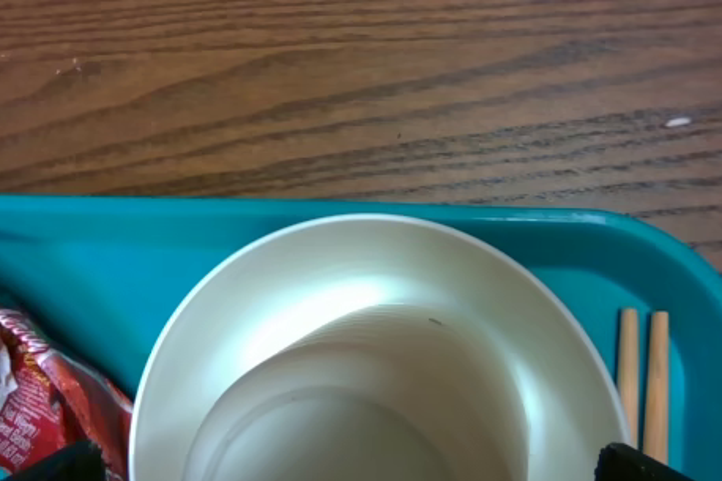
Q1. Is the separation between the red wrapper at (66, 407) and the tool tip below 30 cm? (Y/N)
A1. Y

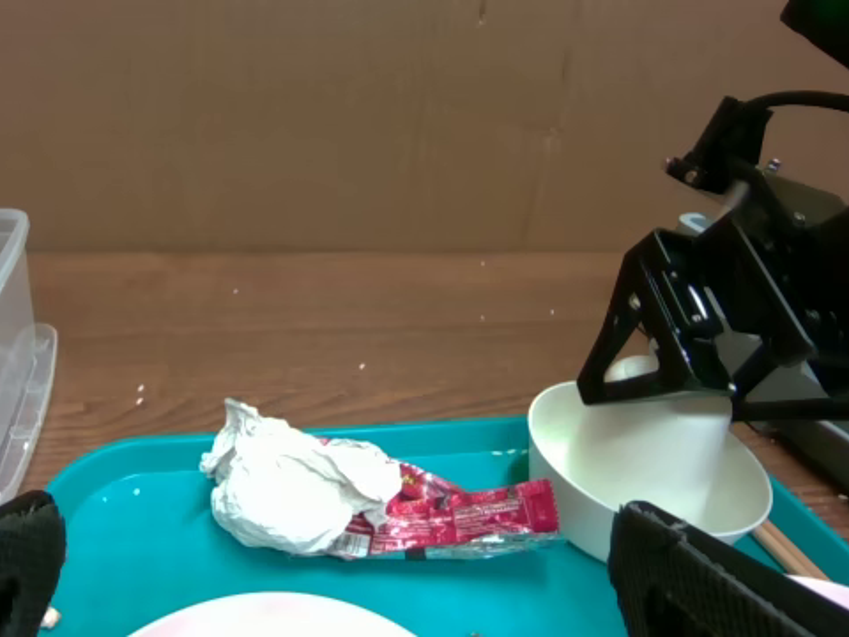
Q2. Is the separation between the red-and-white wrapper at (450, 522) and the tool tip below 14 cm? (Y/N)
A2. N

